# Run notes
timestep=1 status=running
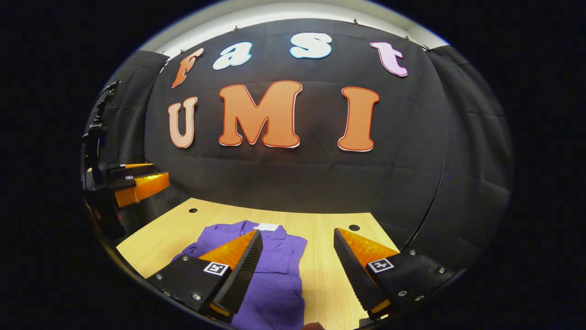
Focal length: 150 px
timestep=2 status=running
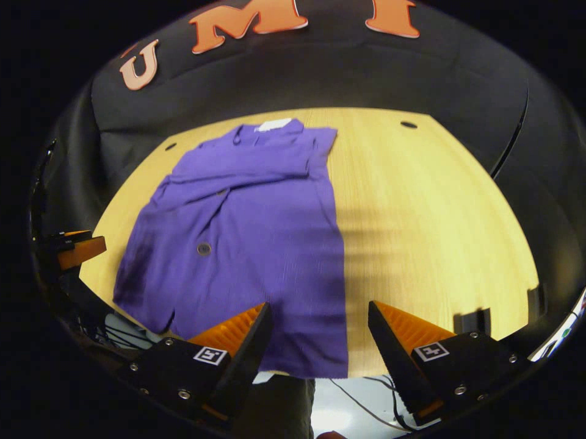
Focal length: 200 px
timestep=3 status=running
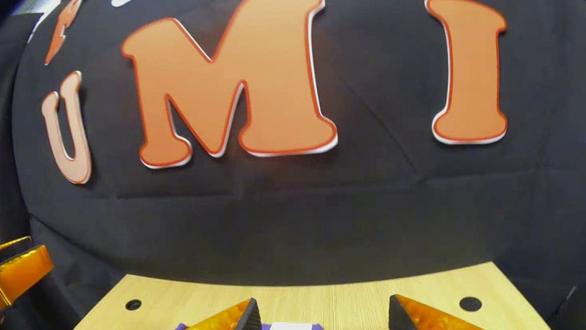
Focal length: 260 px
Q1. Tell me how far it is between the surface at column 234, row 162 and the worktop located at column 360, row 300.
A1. 432 mm

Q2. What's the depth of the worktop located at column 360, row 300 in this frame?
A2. 489 mm

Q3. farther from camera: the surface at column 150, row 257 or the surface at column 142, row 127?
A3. The surface at column 150, row 257

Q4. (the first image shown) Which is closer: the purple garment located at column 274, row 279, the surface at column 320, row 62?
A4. The purple garment located at column 274, row 279

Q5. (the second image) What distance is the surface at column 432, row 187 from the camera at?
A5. 283 mm

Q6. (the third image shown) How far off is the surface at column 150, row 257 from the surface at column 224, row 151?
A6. 411 mm

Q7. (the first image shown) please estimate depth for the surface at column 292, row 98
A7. 514 mm

